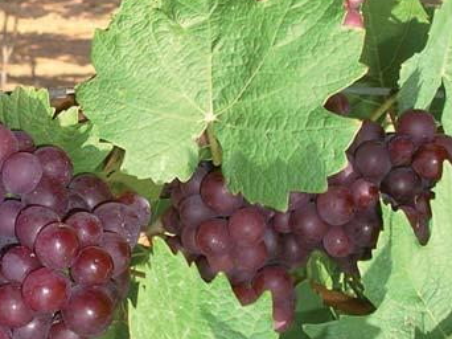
**What is the depth value of the large grape leaf at x=227, y=76? (in inches)**
24.2

